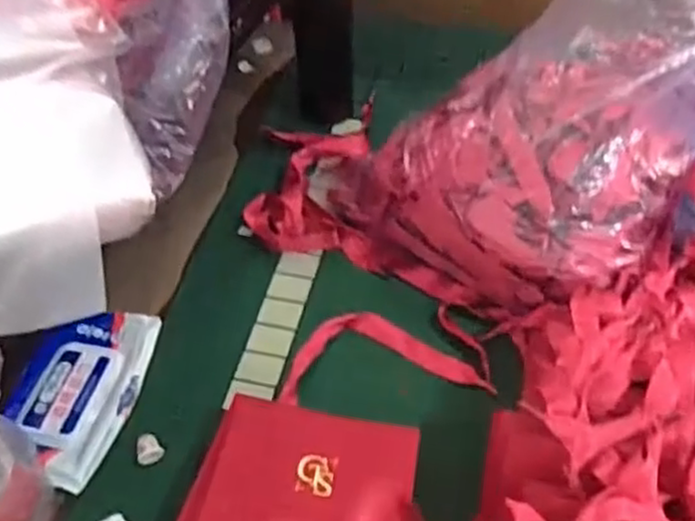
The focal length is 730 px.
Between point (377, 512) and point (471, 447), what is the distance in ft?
0.73

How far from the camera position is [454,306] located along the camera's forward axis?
0.67 metres

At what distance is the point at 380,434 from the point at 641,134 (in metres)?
0.33

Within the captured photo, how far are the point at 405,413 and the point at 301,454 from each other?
0.366ft

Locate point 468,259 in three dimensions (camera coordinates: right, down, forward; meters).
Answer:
(0.102, -0.001, 0.620)

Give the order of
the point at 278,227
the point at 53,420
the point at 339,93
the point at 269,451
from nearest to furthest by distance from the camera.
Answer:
the point at 269,451 < the point at 53,420 < the point at 278,227 < the point at 339,93

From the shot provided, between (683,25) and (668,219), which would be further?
(683,25)

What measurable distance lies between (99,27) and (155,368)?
294mm

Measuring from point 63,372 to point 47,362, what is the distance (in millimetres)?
19

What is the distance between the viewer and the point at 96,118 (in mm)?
471

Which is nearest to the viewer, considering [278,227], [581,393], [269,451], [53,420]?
[581,393]

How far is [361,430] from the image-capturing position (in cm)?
54.4

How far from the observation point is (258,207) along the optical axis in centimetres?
72.5

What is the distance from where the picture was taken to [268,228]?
2.351 feet

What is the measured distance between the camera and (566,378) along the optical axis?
492mm

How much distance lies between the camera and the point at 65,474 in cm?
55.4

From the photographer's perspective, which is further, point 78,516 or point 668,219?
point 668,219

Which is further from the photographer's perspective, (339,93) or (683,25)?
(339,93)

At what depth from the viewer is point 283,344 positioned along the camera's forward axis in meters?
0.65

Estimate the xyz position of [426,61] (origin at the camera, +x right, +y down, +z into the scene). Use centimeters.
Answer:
(10.3, -25.9, 96.1)

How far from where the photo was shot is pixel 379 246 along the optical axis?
706mm

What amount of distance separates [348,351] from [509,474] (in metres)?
0.21

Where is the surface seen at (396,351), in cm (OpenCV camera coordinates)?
(4.3, 8.0, 64.1)
